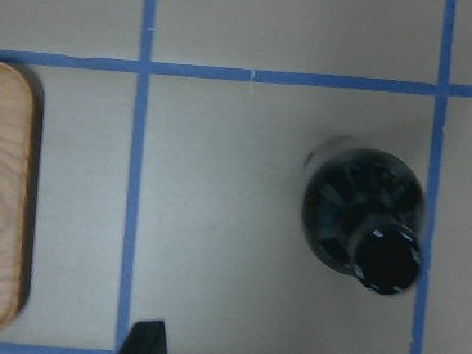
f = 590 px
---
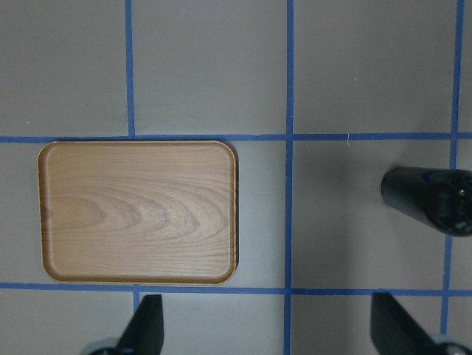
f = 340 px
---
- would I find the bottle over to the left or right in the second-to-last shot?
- right
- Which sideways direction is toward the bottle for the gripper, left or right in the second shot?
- right
